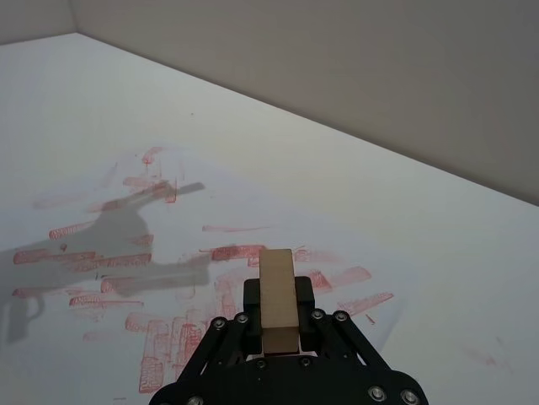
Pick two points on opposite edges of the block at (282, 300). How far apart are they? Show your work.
Real span ~ 1.7 cm
Endpoints: (260, 302), (296, 300)
Apparent span = sqrt((296 - 260)**2 + (302 - 300)**2) = 36 px
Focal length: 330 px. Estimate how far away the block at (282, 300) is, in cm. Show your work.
Distance from the camera = focal length * real span / apparent span = 330 * 1.7 / 36 = 15.6 cm
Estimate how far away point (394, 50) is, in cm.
33.2
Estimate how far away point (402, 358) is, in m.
0.19
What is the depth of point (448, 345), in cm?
19.9
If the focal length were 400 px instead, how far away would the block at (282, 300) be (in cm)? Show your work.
Distance from the camera = focal length * real span / apparent span = 400 * 1.7 / 36 = 18.9 cm
